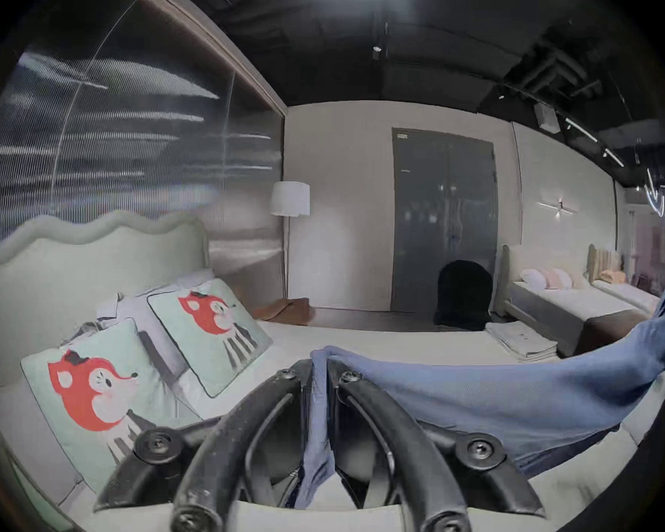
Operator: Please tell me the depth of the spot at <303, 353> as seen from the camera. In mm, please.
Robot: 845 millimetres.
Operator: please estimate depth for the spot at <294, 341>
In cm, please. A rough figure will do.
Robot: 95 centimetres.
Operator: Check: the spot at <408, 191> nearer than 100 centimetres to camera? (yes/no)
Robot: No.
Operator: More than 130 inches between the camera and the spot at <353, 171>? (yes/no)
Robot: No.
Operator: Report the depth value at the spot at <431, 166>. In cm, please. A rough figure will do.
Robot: 225 centimetres.
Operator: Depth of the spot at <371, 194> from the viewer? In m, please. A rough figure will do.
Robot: 2.42 metres.
